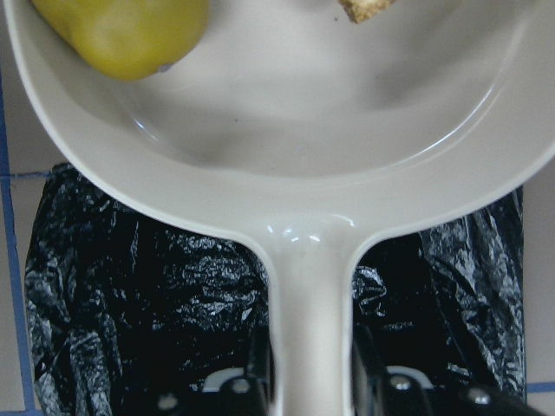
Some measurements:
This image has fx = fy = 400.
how far is it the spot at pixel [424, 399] to the spot at pixel [242, 224]
Measure in cm. Round it. Answer in a sentence.
A straight line from the spot at pixel [424, 399] to the spot at pixel [242, 224] would be 8 cm long.
Hey, which is nearer the camera, the spot at pixel [472, 120] or the spot at pixel [424, 399]? Answer in a sentence.
In the depth comparison of the spot at pixel [472, 120] and the spot at pixel [424, 399], the closer one is the spot at pixel [424, 399].
Out of the spot at pixel [242, 224] and the spot at pixel [133, 250], which one is the farther away? Answer in a sentence.
Of the spot at pixel [242, 224] and the spot at pixel [133, 250], the more distant from the viewpoint is the spot at pixel [133, 250].
Estimate the distance from the camera to the spot at pixel [180, 70]. Measure in cm. Round it. Answer in a sentence.
The distance from the camera to the spot at pixel [180, 70] is 18 cm.
Depth to the spot at pixel [530, 200], please. Measure in cm. Round it. Answer in a sentence.
From where the picture was taken, the spot at pixel [530, 200] is about 37 cm away.
What is the Euclidean distance between the spot at pixel [180, 70] and the spot at pixel [530, 200] (cm)? Round it. Answer in a sentence.
From the spot at pixel [180, 70] to the spot at pixel [530, 200] it is 34 cm.
